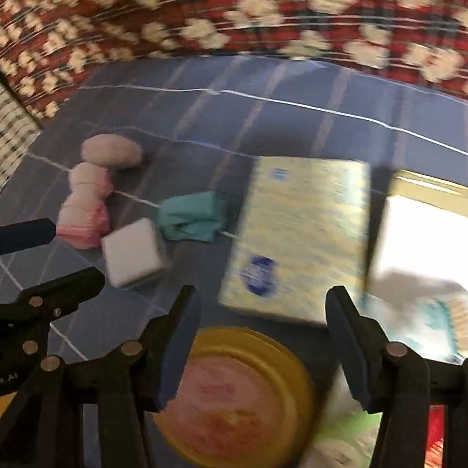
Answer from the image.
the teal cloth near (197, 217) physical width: 4.4 centimeters
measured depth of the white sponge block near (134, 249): 24.8 centimeters
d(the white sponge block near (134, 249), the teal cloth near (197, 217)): 6.7 centimeters
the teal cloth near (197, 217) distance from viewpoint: 27.1 centimeters
